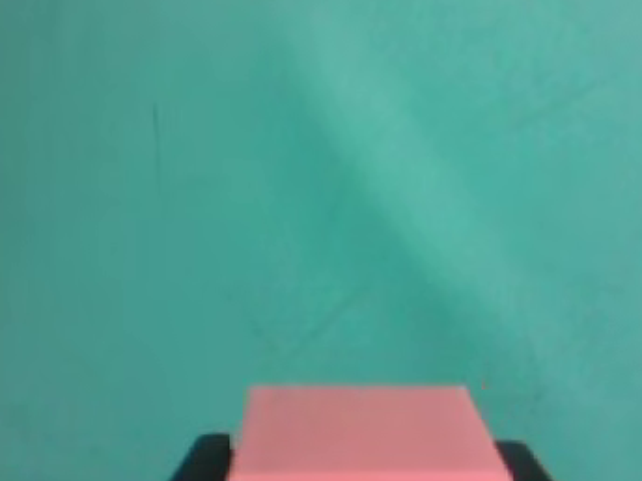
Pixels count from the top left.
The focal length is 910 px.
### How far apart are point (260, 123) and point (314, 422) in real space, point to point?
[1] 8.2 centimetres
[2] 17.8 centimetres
[2]

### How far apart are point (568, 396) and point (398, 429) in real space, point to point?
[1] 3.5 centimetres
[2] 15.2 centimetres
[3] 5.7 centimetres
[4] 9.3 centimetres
[2]

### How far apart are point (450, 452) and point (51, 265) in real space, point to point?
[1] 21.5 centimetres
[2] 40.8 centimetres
[1]

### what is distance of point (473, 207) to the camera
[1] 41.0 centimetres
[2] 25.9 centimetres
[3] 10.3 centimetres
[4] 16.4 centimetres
[2]

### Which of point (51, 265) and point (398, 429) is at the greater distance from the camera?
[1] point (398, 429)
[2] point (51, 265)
[2]

